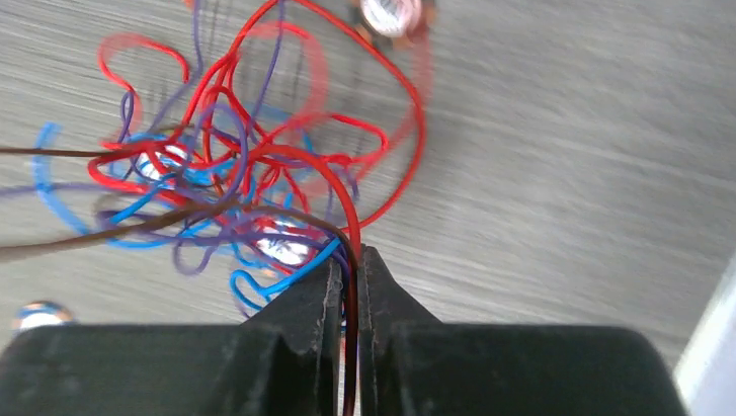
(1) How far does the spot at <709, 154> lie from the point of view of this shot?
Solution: 0.209 m
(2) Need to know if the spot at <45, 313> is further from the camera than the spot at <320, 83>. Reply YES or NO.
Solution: YES
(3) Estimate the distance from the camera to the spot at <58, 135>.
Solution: 0.241 m
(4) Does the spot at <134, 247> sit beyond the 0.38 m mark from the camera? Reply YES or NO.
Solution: NO
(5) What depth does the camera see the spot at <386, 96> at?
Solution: 0.218 m
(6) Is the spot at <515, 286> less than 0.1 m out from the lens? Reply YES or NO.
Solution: NO
